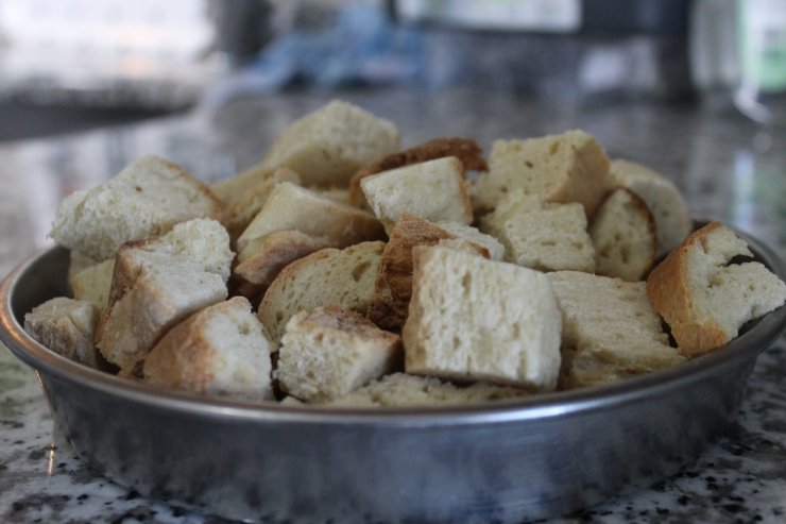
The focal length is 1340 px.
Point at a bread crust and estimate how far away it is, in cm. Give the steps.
Pixel: (420, 156)
Endpoints: (349, 180), (479, 147)
Apparent size = √((479 − 349)² + (180 − 147)²) = 134 px
Real size ≈ 4.0 cm
Distance = focal length × real size ÷ apparent size = 1340 × 4.0 ÷ 134 = 40.0 cm
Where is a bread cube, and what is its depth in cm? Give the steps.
Pixel: (131, 207)
Endpoints: (50, 233), (205, 186)
Apparent size = √((205 − 50)² + (233 − 186)²) = 162 px
Real size ≈ 4.6 cm
Distance = focal length × real size ÷ apparent size = 1340 × 4.6 ÷ 162 = 38.0 cm
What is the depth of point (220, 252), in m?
0.361
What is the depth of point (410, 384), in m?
0.312
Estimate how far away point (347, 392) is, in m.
0.312
